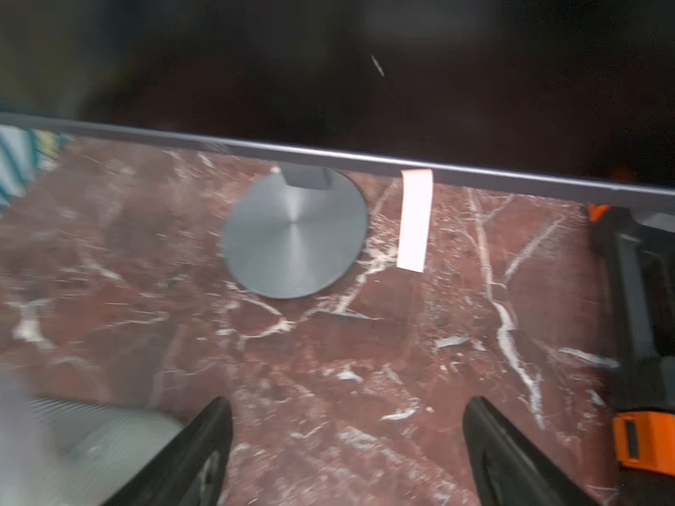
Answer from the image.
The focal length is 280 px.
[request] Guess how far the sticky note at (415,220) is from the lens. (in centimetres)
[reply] Around 20 centimetres
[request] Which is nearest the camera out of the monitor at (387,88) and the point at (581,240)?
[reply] The monitor at (387,88)
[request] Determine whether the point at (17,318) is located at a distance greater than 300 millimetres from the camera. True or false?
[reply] True
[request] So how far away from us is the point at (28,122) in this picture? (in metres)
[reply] Around 0.28 metres
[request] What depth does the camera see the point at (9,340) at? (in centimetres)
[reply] Around 38 centimetres
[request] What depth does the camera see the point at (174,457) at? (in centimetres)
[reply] Around 7 centimetres
